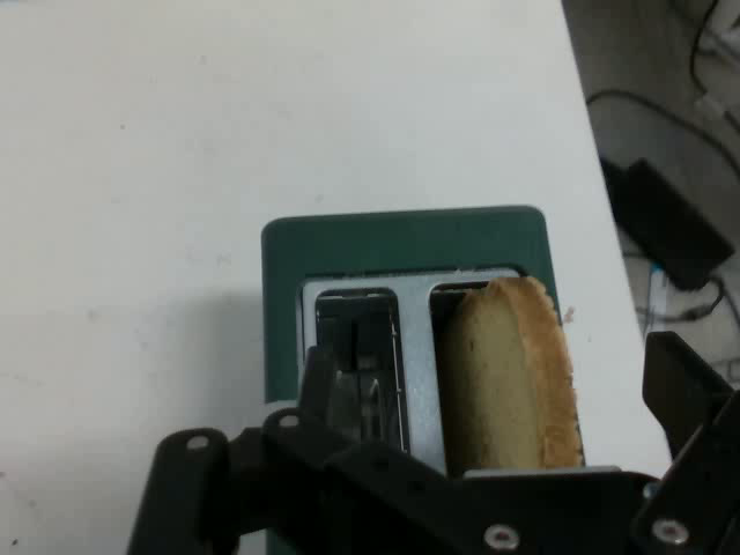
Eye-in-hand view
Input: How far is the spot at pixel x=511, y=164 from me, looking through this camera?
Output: Looks like 52.3cm.
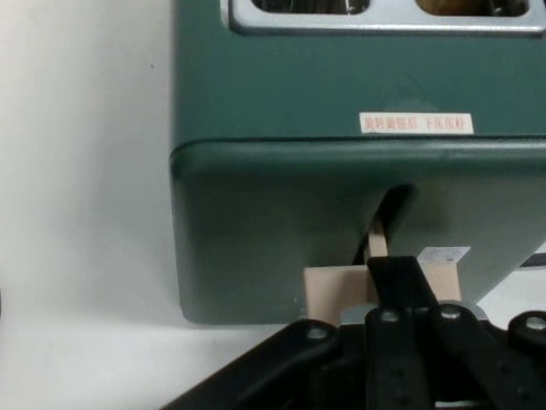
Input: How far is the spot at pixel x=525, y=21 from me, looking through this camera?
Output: Looks like 20.2cm.
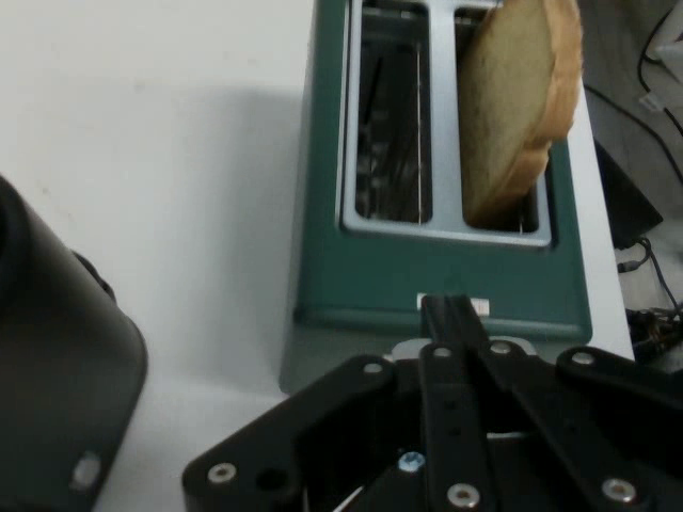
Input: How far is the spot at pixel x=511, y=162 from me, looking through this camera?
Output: Looks like 29.8cm.
